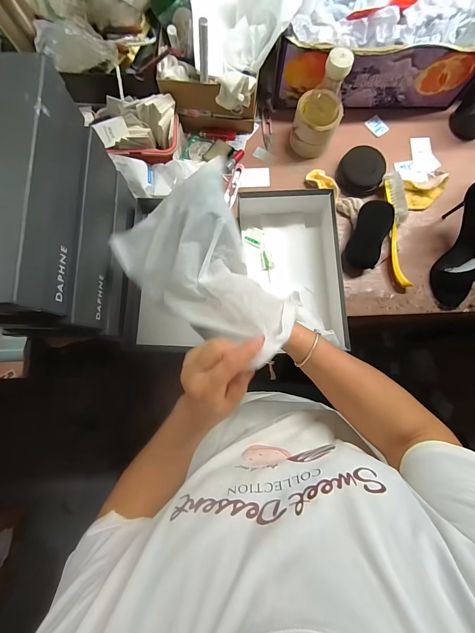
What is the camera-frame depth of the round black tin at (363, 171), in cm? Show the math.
Edge pixels: (360, 145), (360, 197)
Actual span parallel to the image plane ≈ 11.0 cm
Apparent span = 197 - 145 = 52 px
Focal length ≈ 290 px
Depth = focal length × actual span / apparent span = 290 × 11.0 / 52 = 61.3 cm
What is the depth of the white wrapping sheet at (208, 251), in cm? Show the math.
Edge pixels: (160, 202), (279, 351)
Actual span parallel to the image plane ≈ 23.7 cm
Apparent span = √((279 - 160)² + (351 - 202)²) = 191 px
Depth = focal length × actual span / apparent span = 290 × 23.7 / 191 = 36.0 cm
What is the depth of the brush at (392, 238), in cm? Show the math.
Edge pixels: (384, 178), (409, 288)
Actual span parallel to the image plane ≈ 22.3 cm
Apparent span = √((409 - 384)² + (288 - 178)²) = 113 px
Depth = focal length × actual span / apparent span = 290 × 22.3 / 113 = 57.2 cm
